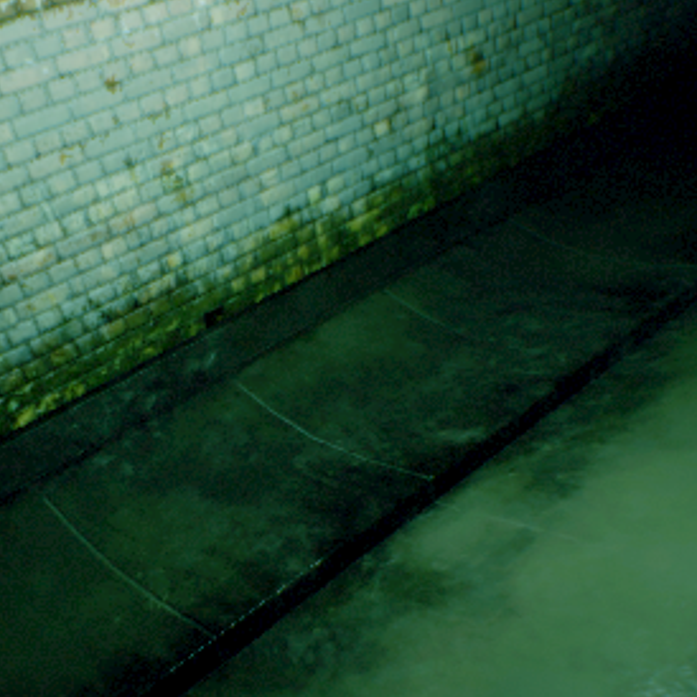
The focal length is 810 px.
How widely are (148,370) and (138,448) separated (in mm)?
449

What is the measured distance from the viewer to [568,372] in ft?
14.4

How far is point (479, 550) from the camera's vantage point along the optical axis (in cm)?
330

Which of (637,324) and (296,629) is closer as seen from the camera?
(296,629)

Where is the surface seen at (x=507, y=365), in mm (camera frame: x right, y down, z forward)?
(787, 125, 4592)

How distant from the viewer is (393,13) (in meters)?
5.37

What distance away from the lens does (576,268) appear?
5.62 m

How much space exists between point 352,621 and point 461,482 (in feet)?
3.39

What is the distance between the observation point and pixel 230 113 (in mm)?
4555

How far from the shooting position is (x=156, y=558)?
3360 millimetres

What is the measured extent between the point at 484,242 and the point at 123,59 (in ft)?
8.80

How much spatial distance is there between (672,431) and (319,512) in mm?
1568

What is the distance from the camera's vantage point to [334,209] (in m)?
5.17

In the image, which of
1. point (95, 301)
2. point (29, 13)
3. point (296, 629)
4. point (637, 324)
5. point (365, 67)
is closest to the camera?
point (296, 629)

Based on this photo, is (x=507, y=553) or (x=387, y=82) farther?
(x=387, y=82)

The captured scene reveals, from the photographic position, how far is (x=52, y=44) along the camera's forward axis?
379 centimetres

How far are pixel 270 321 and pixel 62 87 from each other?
164 cm

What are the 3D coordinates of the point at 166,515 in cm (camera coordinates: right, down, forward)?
(-84, 77, 361)

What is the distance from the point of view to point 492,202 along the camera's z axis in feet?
19.9

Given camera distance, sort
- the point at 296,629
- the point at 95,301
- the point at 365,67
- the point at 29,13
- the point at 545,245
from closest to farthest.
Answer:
the point at 296,629 → the point at 29,13 → the point at 95,301 → the point at 365,67 → the point at 545,245

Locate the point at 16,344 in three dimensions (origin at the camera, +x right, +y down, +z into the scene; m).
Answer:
(-1.59, -0.03, 3.72)

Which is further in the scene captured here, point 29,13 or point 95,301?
point 95,301

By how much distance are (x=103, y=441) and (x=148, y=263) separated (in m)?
0.96
